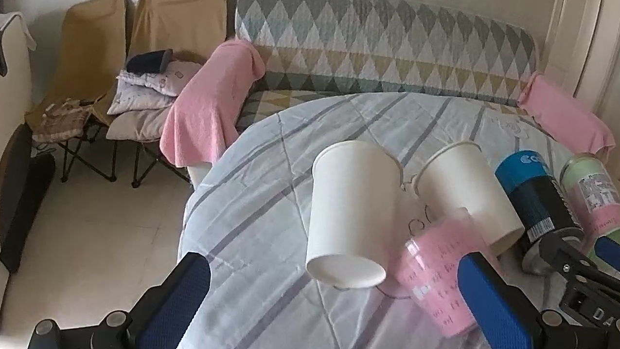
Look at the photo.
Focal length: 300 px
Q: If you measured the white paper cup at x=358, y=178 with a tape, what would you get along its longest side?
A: About 103 mm
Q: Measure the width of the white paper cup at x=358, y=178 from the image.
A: About 54 mm
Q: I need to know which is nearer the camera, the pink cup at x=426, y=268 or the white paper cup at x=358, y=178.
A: The pink cup
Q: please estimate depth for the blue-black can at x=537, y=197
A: About 210 mm
